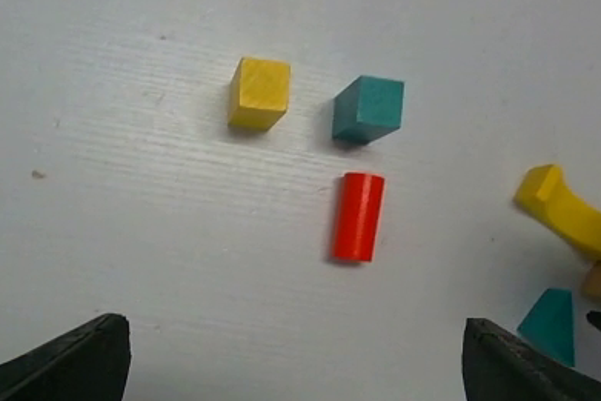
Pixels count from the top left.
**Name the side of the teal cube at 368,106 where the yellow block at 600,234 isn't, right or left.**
Left.

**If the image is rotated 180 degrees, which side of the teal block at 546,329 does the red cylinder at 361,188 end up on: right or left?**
Right.

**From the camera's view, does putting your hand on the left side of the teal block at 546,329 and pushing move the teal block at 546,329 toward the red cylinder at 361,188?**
No.

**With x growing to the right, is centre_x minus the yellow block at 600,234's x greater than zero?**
No.

